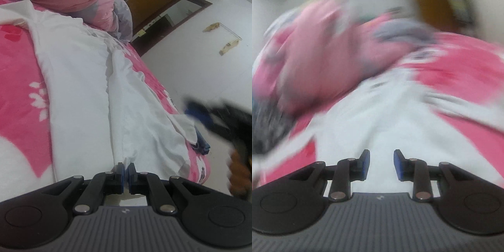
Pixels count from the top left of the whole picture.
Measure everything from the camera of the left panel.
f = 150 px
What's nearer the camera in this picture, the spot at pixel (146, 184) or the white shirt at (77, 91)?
the spot at pixel (146, 184)
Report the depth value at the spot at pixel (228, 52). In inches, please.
about 49.1 inches
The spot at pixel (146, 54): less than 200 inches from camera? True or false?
true
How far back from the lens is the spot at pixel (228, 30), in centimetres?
about 122.4 centimetres
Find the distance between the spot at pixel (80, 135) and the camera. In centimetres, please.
about 15.0 centimetres
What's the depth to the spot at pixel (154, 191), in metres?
about 0.076 metres
